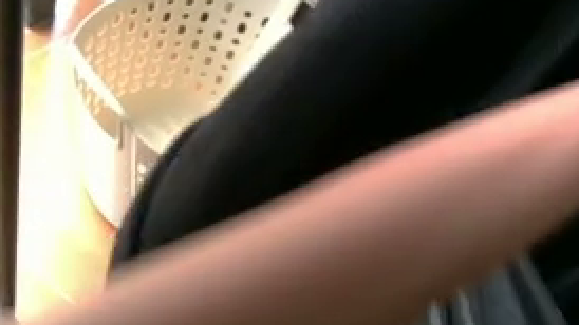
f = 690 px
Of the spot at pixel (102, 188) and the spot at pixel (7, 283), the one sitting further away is the spot at pixel (102, 188).
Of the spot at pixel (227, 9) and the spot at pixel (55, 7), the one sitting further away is the spot at pixel (55, 7).
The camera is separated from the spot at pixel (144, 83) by 1.27 meters.
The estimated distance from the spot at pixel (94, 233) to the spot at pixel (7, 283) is 0.35 meters.
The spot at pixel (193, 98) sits 1.32 meters from the camera.
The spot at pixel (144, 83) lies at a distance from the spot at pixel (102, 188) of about 0.22 meters.
